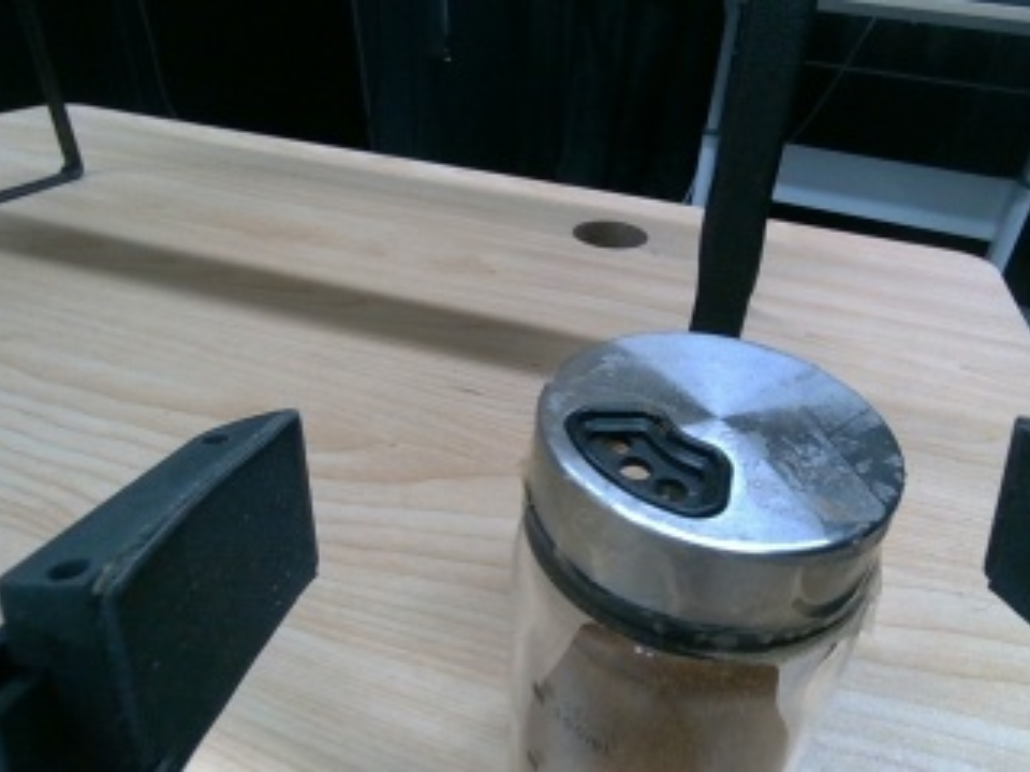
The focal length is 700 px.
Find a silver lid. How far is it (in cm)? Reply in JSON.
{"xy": [716, 461], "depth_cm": 9.6}
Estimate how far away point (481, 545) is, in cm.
22.3
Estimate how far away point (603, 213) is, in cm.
49.3
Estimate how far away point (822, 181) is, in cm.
176.3
